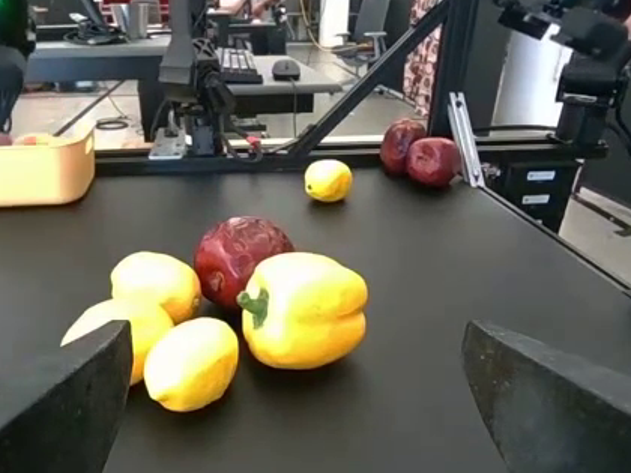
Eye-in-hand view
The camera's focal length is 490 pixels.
Suppose you stand behind the camera facing the same way. Which shoulder, right or left, is the yellow lemon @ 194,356 farther from?
right
Suppose a toss meant for the yellow lemon hit the yellow bell pepper @ 304,298 instead. Did it go wide to the left or right of the target, as seen by the camera?
right
